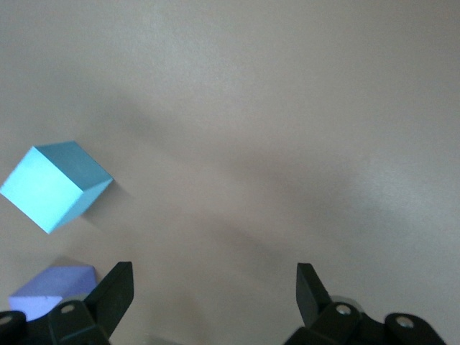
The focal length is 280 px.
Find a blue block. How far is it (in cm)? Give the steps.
Position in the image: (56, 181)
Edges: (27, 215), (83, 150)
Size in pixels = √((83 - 27)² + (215 - 150)²) = 86 px
Real size ≈ 8.4 cm
Depth = focal length × real size / size in pixels = 280 × 8.4 / 86 = 27.3 cm
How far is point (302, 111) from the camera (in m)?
0.287
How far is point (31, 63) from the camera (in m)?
0.292
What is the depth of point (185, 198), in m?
0.313
